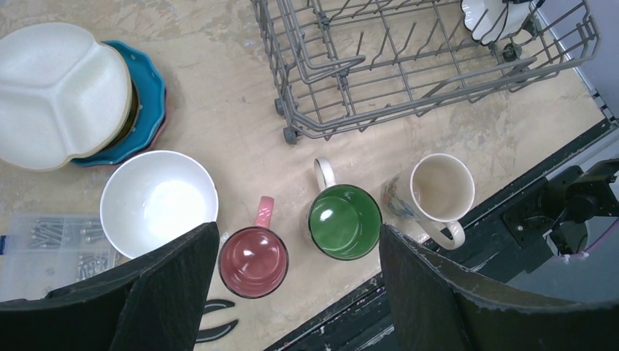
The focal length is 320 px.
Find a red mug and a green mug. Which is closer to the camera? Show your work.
Red mug: pixel (252, 262), depth ~ 40.7 cm
Green mug: pixel (344, 221), depth ~ 48.1 cm
Comparison: 40.7 < 48.1
Answer: red mug
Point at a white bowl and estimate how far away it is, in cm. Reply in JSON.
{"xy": [160, 202], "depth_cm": 48.3}
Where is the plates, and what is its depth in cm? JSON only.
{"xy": [61, 94], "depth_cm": 43.2}
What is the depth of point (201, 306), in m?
0.12
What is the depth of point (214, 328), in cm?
47.4
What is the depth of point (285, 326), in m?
0.49
